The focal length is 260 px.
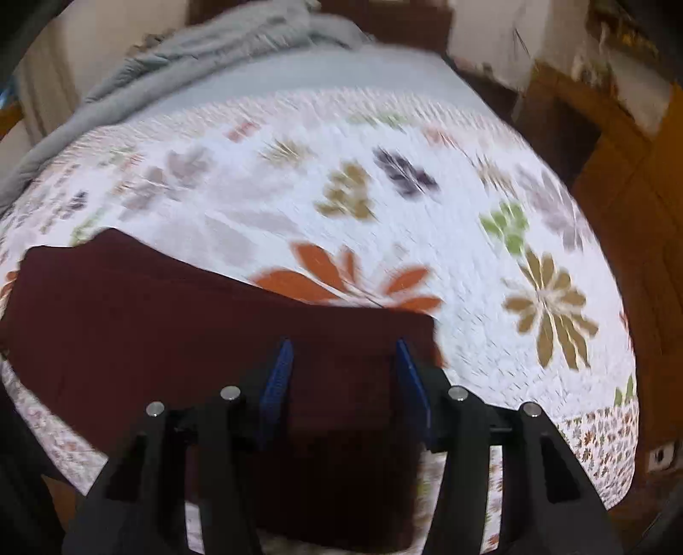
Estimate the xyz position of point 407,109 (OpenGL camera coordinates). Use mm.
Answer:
(131, 353, -442)

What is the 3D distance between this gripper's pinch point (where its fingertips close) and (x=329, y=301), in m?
0.091

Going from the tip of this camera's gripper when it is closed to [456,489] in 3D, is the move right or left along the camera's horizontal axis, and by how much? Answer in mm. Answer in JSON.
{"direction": "right", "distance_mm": 26}

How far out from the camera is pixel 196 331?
0.175m

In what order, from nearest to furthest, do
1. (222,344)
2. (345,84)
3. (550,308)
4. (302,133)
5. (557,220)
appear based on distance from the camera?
1. (222,344)
2. (550,308)
3. (557,220)
4. (302,133)
5. (345,84)

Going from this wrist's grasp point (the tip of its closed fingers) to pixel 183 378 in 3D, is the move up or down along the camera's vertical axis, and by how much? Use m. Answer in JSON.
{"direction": "down", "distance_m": 0.032}

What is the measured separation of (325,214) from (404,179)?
115mm

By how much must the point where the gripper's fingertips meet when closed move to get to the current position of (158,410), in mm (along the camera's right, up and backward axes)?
(-63, -6, 65)

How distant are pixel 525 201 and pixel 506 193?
0.111 ft

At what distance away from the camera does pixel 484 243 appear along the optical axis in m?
0.252

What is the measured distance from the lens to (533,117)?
126.1cm

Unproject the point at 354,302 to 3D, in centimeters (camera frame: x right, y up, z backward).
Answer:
(1.0, -1.6, -21.6)

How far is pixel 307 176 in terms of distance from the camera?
304mm

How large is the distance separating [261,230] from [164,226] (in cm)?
13.8

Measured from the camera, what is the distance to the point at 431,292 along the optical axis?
0.220 metres

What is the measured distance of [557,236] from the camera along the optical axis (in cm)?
26.8

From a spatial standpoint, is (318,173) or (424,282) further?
(318,173)

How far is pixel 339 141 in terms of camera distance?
35.4 centimetres

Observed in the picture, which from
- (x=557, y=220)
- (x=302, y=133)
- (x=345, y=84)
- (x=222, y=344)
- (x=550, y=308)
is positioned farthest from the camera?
(x=345, y=84)

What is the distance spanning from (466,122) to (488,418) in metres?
0.560

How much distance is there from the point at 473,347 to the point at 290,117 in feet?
1.548

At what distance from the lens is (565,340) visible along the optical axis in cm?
19.1

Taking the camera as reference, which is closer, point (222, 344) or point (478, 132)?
point (222, 344)

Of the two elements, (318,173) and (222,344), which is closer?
(222,344)

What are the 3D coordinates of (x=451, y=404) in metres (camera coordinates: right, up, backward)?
(0.035, -0.039, -0.074)

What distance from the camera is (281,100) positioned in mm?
485

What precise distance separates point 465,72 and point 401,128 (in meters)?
1.400
